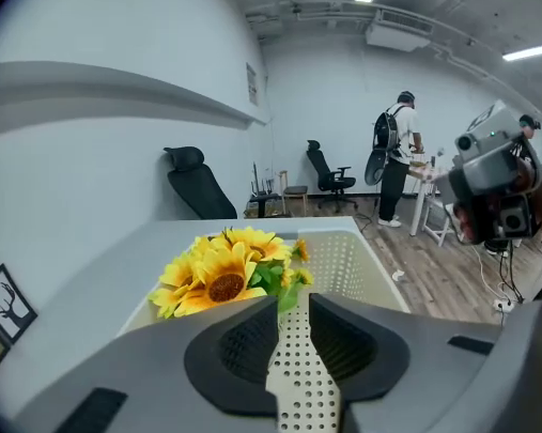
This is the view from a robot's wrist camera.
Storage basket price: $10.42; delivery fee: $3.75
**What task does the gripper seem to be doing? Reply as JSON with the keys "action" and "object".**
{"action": "reaching toward or handling", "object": "artificial sunflowers"}

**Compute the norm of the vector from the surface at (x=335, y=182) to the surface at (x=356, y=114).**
1.25 m

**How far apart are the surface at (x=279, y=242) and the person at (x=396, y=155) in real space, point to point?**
1.94 m

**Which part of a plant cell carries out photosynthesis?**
The chloroplast

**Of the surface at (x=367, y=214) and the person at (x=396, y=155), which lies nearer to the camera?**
the person at (x=396, y=155)

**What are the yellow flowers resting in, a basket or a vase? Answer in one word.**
Basket

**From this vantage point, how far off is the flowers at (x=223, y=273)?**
0.16 m

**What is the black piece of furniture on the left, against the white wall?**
It is a black office chair with a headrest.

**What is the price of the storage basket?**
The storage basket costs $10.42.

